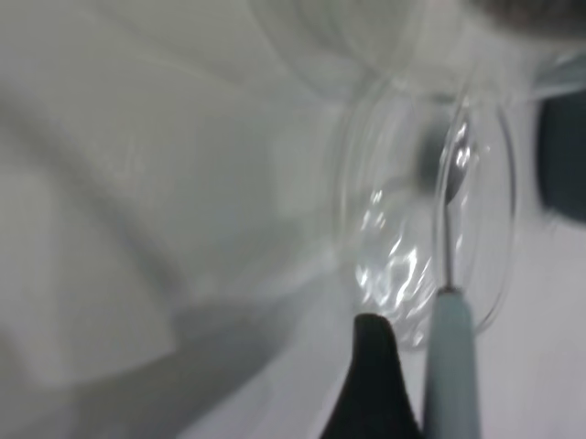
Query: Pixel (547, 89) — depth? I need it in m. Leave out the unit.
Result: 0.313
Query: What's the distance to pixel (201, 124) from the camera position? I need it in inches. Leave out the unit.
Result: 4.5
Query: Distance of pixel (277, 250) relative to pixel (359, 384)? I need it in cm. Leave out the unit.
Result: 5.0
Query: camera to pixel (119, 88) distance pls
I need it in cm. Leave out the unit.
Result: 9.9
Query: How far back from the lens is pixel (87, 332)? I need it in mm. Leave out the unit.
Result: 98
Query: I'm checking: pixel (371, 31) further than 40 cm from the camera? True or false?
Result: False.
